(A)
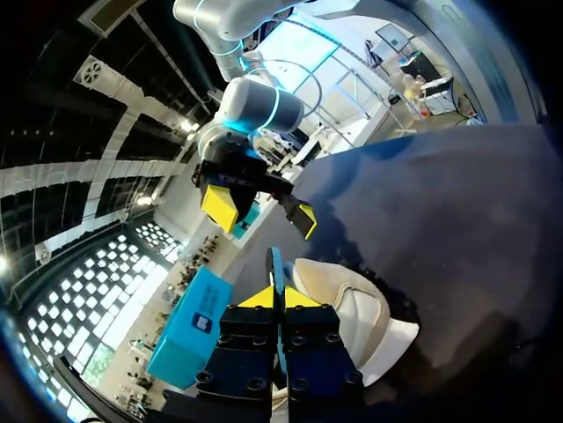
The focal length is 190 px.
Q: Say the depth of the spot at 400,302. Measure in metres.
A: 0.14
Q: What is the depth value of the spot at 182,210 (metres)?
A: 6.98
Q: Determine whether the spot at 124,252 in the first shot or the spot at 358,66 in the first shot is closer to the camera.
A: spot at 358,66 in the first shot
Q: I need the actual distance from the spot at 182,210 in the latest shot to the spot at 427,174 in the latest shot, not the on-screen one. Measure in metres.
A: 8.01
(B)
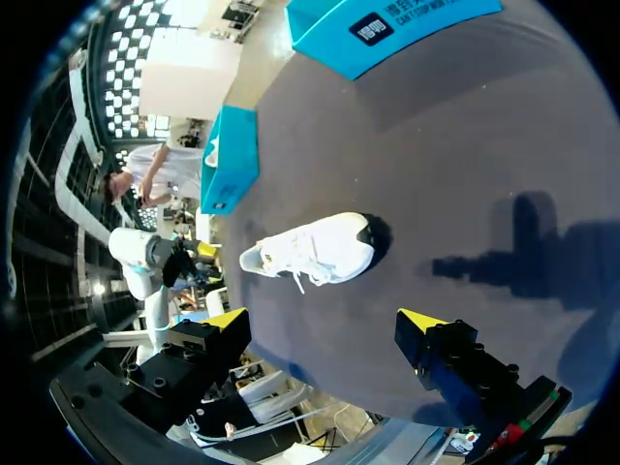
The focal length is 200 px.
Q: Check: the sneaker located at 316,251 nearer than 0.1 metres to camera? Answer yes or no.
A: no
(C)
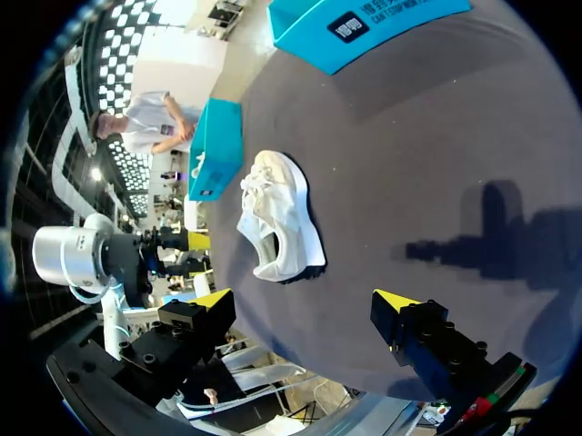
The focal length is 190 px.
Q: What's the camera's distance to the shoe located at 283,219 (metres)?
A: 0.32
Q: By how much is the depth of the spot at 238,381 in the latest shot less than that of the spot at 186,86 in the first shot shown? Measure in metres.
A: 3.15
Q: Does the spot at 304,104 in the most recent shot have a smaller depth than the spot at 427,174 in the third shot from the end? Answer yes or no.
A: no
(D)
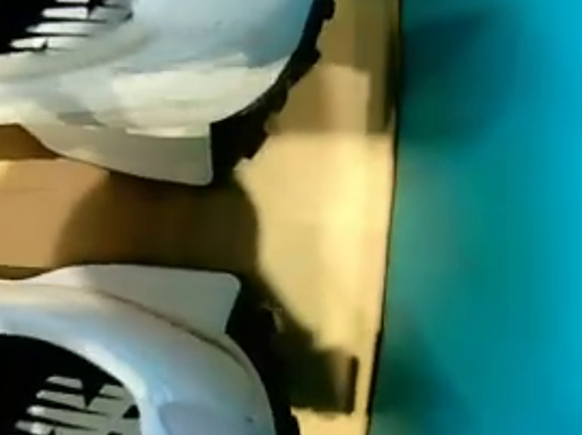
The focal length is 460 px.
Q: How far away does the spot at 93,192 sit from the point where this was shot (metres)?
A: 0.18
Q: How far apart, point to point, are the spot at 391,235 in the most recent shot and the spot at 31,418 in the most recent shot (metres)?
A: 0.16
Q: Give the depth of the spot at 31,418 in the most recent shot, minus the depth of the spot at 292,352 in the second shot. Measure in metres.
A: -0.39
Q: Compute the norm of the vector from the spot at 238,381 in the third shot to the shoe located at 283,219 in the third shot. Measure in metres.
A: 1.72
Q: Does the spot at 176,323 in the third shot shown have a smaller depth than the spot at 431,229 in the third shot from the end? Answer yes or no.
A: yes
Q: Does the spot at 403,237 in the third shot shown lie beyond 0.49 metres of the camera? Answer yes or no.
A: no
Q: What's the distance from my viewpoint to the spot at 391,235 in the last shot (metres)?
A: 0.20
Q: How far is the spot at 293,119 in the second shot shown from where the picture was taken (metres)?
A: 0.45
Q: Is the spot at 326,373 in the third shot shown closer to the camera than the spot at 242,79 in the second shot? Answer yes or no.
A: yes
